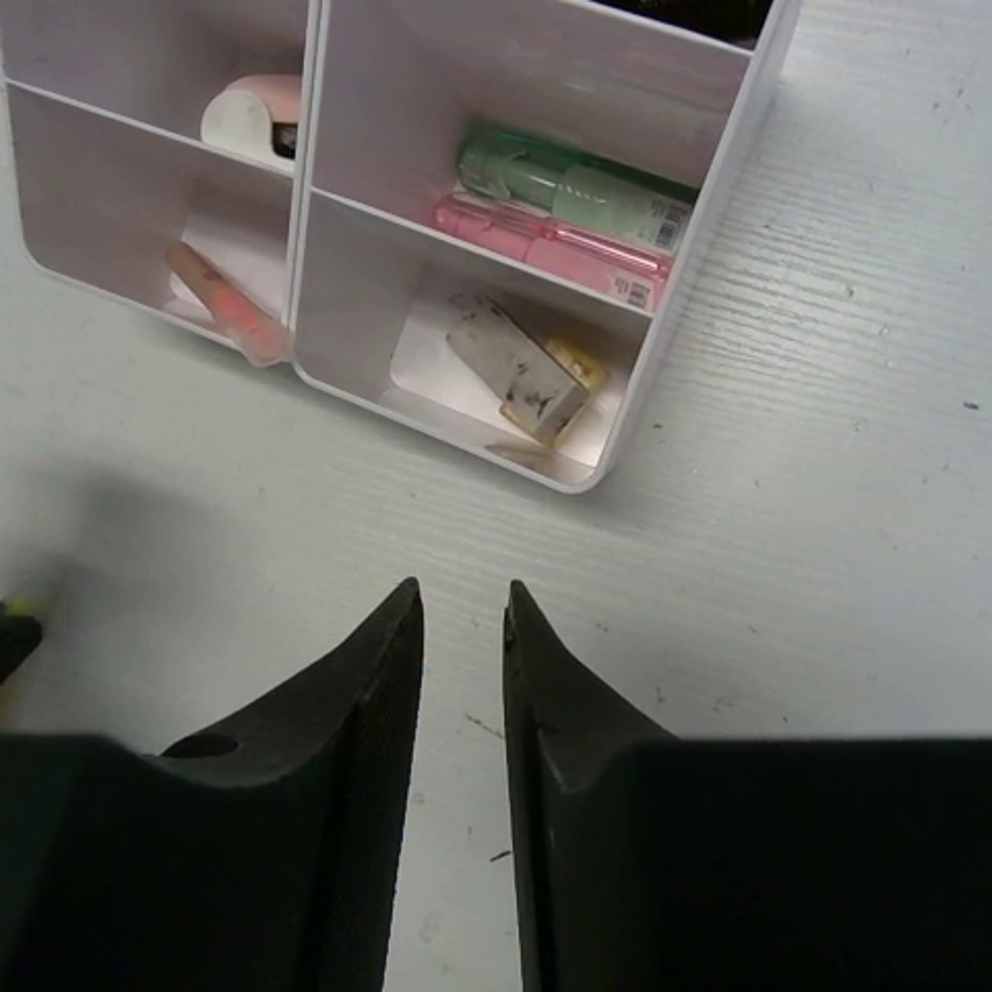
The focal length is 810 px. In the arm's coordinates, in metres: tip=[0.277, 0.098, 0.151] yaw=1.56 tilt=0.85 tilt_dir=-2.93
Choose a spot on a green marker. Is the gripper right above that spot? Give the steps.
Green marker: pixel (579, 191)
Where the gripper would land: (575, 532)
Error right in the picture ≈ 0.003 m
Error up in the picture ≈ 0.112 m
Picture right, in the arm's axes = (cos(yaw), sin(yaw)) = (cos(1.56), sin(1.56)) = (0.011, 1.000)
Picture up, in the arm's axes = (-sin(yaw), cos(yaw)) = (-1.000, 0.011)
Move = error right × picture right + error up × picture up = 0.003 × (0.011, 1.000) + 0.112 × (-1.000, 0.011) = (-0.112, 0.004) m
New position = tip + move = (0.277, 0.098) + (-0.112, 0.004) = (0.165, 0.102) m
Length of the move = √((-0.112)² + 0.004²) = 0.112 m
Lined up (within 0.02 m)? 0.112 ≥ 0.02, so no
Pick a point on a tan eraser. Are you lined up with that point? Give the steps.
Tan eraser: pixel (525, 370)
Where the gripper would land: (575, 532)
Error right in the picture ≈ -0.012 m
Error up in the picture ≈ 0.053 m
Picture right, in the arm's axes = (cos(yaw), sin(yaw)) = (cos(1.56), sin(1.56)) = (0.011, 1.000)
Picture up, in the arm's axes = (-sin(yaw), cos(yaw)) = (-1.000, 0.011)
Move = error right × picture right + error up × picture up = -0.012 × (0.011, 1.000) + 0.053 × (-1.000, 0.011) = (-0.053, -0.011) m
New position = tip + move = (0.277, 0.098) + (-0.053, -0.011) = (0.224, 0.087) m
Length of the move = √((-0.053)² + (-0.011)²) = 0.054 m
Lined up (within 0.02 m)? 0.054 ≥ 0.02, so no
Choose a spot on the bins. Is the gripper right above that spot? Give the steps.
Bins: pixel (311, 269)
Where the gripper would land: (575, 532)
Error right in the picture ≈ -0.061 m
Error up in the picture ≈ 0.076 m
Picture right, in the arm's axes = (cos(yaw), sin(yaw)) = (cos(1.56), sin(1.56)) = (0.011, 1.000)
Picture up, in the arm's axes = (-sin(yaw), cos(yaw)) = (-1.000, 0.011)
Move = error right × picture right + error up × picture up = -0.061 × (0.011, 1.000) + 0.076 × (-1.000, 0.011) = (-0.077, -0.060) m
New position = tip + move = (0.277, 0.098) + (-0.077, -0.060) = (0.200, 0.038) m
Length of the move = √((-0.077)² + (-0.060)²) = 0.098 m
Lined up (within 0.02 m)? 0.098 ≥ 0.02, so no
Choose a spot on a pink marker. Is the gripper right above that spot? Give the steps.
Pink marker: pixel (548, 244)
Where the gripper would land: (575, 532)
Error right in the picture ≈ -0.006 m
Error up in the picture ≈ 0.094 m
Picture right, in the arm's axes = (cos(yaw), sin(yaw)) = (cos(1.56), sin(1.56)) = (0.011, 1.000)
Picture up, in the arm's axes = (-sin(yaw), cos(yaw)) = (-1.000, 0.011)
Move = error right × picture right + error up × picture up = -0.006 × (0.011, 1.000) + 0.094 × (-1.000, 0.011) = (-0.094, -0.005) m
New position = tip + move = (0.277, 0.098) + (-0.094, -0.005) = (0.183, 0.093) m
Length of the move = √((-0.094)² + (-0.005)²) = 0.094 m
Lined up (within 0.02 m)? 0.094 ≥ 0.02, so no
